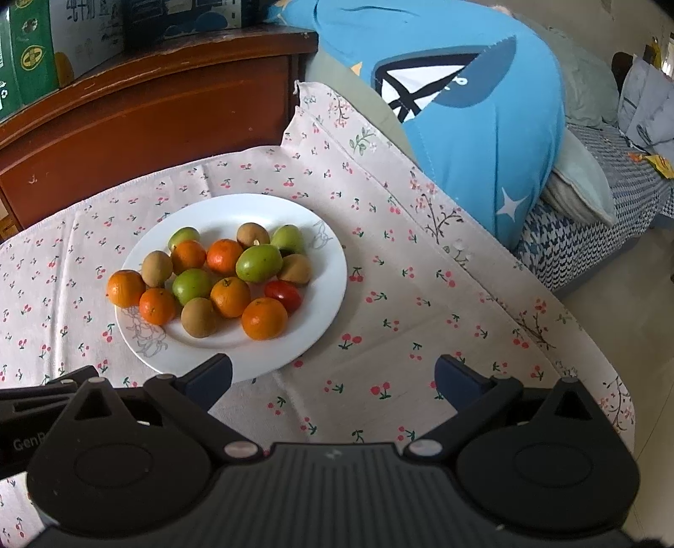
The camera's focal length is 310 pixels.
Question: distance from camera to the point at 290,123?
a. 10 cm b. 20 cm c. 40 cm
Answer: c. 40 cm

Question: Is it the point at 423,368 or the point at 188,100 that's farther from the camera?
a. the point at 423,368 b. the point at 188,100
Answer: b. the point at 188,100

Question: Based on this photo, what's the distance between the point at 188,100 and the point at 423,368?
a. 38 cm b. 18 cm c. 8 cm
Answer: a. 38 cm

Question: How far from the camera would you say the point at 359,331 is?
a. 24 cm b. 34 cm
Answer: a. 24 cm

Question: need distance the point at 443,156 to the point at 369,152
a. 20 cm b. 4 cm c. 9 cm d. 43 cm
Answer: c. 9 cm

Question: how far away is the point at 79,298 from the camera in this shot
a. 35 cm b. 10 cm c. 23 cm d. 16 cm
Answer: c. 23 cm

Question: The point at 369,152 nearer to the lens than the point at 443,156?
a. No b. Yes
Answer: a. No

